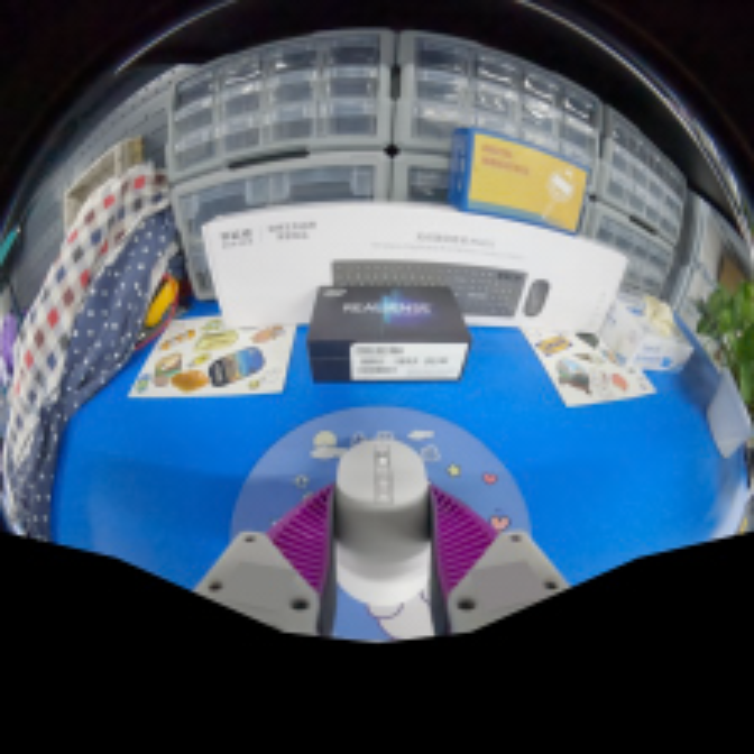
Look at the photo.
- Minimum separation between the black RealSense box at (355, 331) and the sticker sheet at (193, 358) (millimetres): 33
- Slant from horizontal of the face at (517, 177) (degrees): 88
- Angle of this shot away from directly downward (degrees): 44
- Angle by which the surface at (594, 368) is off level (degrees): 0
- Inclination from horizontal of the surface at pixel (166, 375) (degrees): 0
